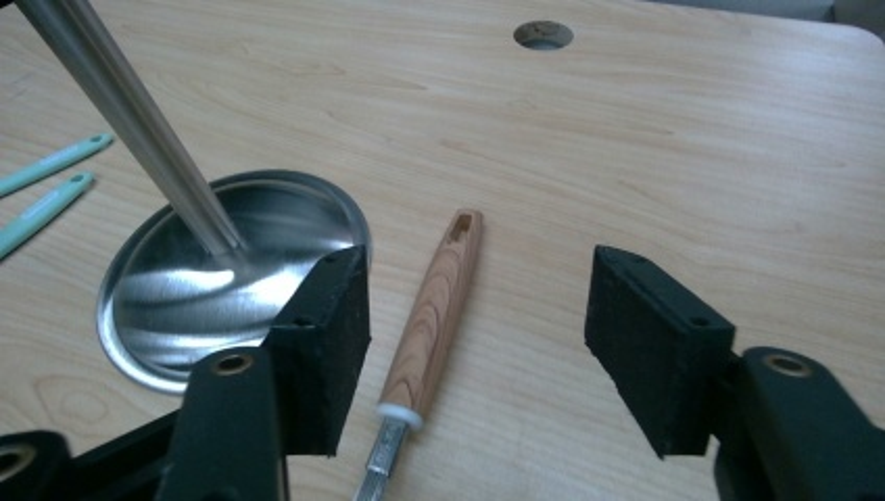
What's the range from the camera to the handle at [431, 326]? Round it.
Approx. 20 cm.

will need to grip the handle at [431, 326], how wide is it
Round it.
Approx. 2 cm.

